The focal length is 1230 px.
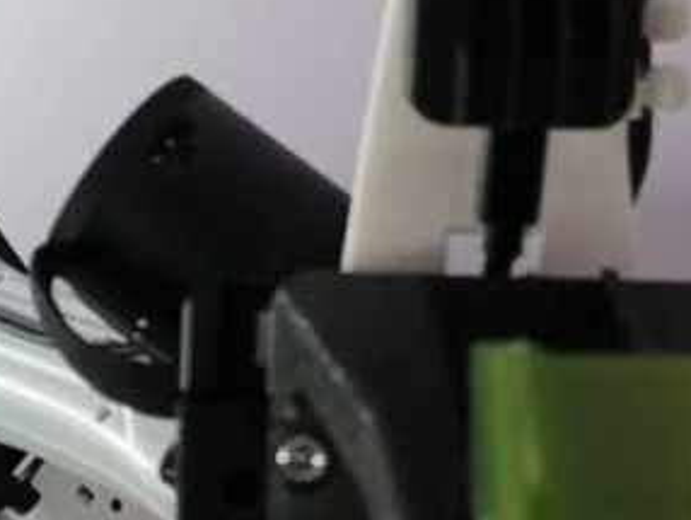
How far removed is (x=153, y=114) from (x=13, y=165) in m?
0.547

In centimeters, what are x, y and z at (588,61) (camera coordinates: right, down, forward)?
(3.5, -2.9, 17.6)

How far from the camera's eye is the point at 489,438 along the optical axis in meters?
0.105

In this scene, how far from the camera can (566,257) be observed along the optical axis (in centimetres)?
19.9

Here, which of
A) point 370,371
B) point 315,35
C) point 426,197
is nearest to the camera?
point 370,371

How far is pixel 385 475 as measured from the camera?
13.2cm

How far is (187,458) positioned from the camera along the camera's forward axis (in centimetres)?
19.3

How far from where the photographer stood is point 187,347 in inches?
7.58

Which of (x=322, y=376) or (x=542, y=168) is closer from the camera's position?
(x=322, y=376)

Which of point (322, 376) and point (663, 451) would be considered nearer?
point (663, 451)

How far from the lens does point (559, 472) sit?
0.095 metres

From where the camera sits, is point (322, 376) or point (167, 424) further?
point (167, 424)

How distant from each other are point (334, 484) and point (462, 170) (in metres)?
0.060

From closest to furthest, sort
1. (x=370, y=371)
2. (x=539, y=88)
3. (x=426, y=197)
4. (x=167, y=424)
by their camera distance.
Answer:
(x=370, y=371)
(x=539, y=88)
(x=426, y=197)
(x=167, y=424)

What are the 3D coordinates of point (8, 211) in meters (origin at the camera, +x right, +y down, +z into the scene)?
(-0.218, -0.031, 0.788)

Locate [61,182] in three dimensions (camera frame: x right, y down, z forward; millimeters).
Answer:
(-181, -49, 780)

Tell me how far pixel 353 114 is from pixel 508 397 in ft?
2.152

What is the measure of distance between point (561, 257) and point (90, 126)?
2.003ft

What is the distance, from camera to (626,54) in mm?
176

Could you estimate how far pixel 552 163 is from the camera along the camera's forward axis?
19.5cm

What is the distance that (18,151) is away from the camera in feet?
2.557

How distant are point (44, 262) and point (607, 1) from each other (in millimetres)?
144

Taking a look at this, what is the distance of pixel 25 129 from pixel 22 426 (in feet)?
1.348
